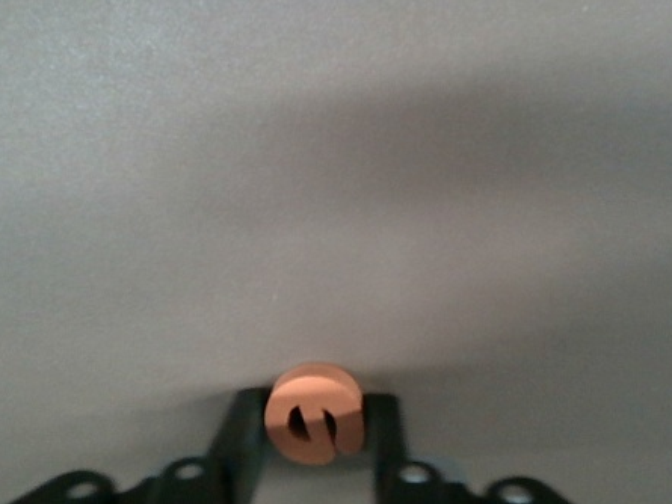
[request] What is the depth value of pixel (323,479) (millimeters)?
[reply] 166 mm
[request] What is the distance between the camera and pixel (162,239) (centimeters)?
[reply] 15.1 cm
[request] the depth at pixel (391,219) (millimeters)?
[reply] 145 mm
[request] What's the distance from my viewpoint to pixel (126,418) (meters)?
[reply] 0.166 m
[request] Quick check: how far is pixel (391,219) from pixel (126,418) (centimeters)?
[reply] 9.2 cm
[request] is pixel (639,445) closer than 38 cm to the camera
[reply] Yes
